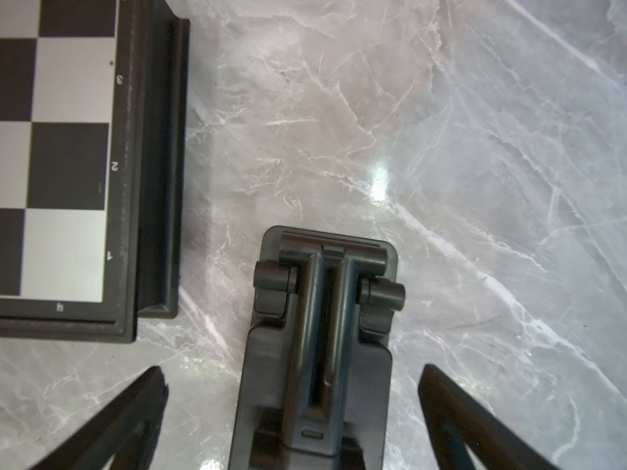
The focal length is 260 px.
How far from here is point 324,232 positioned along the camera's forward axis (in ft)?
0.47

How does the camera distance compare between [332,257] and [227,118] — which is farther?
[227,118]

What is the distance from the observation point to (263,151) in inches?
5.69

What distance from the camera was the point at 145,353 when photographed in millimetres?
140

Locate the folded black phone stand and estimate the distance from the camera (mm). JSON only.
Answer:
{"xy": [317, 346], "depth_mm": 116}

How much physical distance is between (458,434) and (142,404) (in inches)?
3.76

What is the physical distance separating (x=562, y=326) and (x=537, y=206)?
0.06 metres

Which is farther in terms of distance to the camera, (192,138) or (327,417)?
(192,138)

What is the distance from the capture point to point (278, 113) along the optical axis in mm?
145

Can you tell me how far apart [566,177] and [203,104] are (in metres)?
0.20

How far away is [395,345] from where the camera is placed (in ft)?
0.47

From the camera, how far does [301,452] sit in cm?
10.8

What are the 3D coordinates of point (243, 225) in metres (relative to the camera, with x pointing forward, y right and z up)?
(0.143, -0.039, 0.005)

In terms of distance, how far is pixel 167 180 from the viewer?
0.13 metres

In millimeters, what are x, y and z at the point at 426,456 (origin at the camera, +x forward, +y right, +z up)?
(144, 58, -108)

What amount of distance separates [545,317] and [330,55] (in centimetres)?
17.4

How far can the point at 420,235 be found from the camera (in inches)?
5.77
